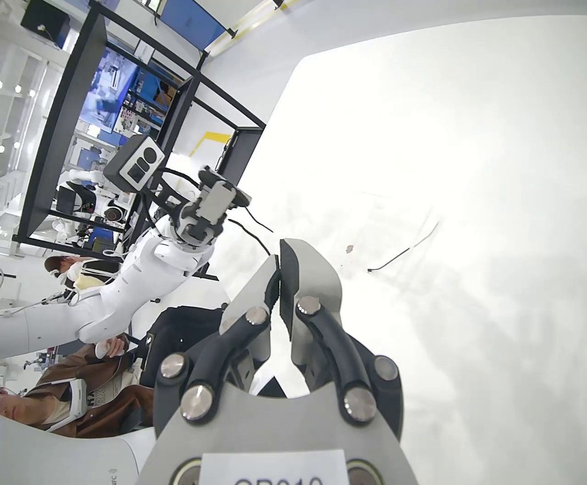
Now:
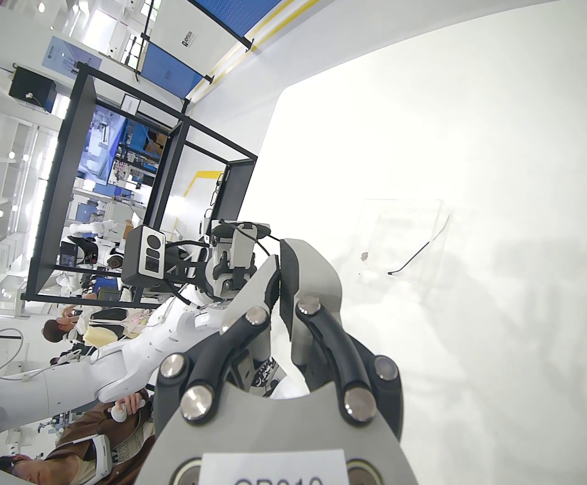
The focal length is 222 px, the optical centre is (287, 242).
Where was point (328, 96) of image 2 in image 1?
[346, 74]
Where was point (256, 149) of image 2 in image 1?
[266, 118]
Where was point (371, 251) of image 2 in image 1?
[356, 245]
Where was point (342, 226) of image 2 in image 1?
[334, 214]
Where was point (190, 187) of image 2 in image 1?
[196, 147]
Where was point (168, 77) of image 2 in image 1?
[189, 25]
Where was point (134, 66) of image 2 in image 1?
[154, 8]
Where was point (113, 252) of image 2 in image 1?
[111, 204]
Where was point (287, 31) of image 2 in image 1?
out of view
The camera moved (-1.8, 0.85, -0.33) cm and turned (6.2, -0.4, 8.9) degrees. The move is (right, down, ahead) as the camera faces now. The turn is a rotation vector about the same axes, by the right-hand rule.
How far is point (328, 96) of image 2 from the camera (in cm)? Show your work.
Same point in image 1: (346, 74)
Lens distortion: too large to triangulate
Depth by eye ≈ 48.2 cm
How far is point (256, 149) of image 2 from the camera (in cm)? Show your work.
Same point in image 1: (266, 118)
Lens distortion: small
Without the rotation = (266, 118) rotated by (-6.2, 0.4, -8.9) degrees = (252, 152)
Parallax in x = 252 - 256 = -4 px, too small to triangulate
Depth by eye ≈ 231.1 cm
